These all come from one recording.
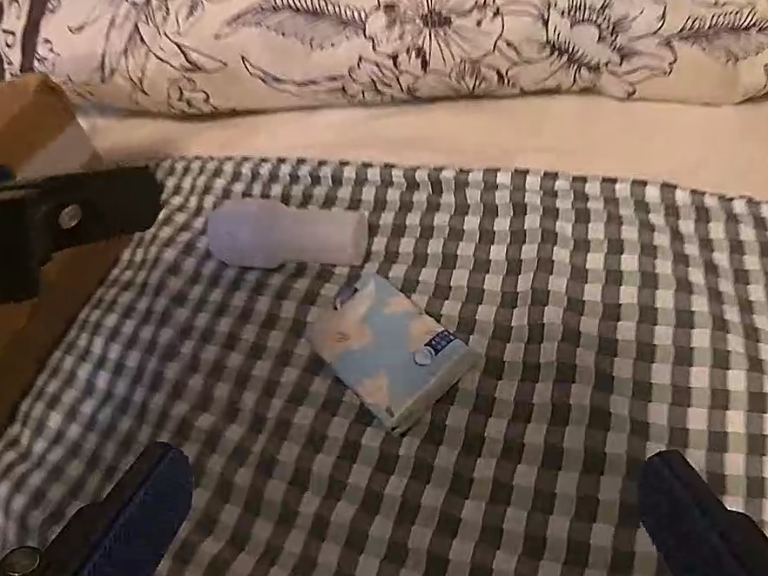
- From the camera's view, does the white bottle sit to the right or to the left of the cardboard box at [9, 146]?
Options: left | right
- right
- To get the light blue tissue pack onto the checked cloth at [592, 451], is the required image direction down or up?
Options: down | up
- down
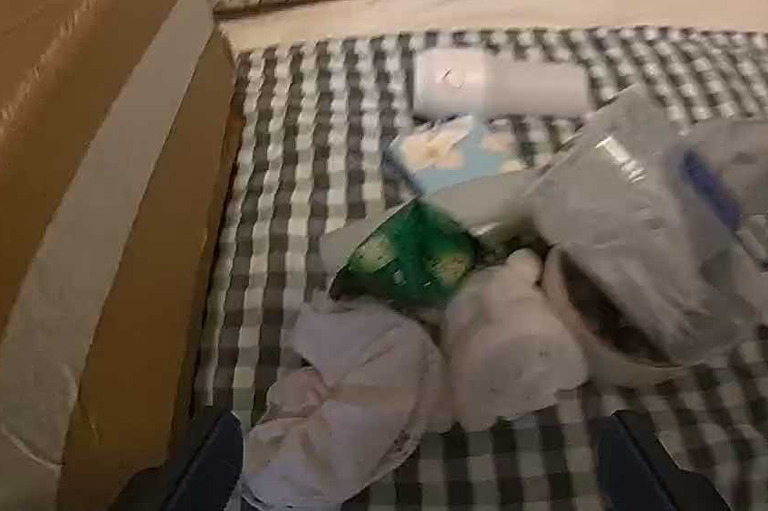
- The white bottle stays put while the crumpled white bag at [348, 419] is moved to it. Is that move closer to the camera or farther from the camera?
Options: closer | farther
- farther
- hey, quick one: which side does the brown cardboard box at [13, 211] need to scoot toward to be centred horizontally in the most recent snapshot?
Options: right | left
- right
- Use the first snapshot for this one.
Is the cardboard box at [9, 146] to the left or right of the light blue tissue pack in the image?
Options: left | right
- left
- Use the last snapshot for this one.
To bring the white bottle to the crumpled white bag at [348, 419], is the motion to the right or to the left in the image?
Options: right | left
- left
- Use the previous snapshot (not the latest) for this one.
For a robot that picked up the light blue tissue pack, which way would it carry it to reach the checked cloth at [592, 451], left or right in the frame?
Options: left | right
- right
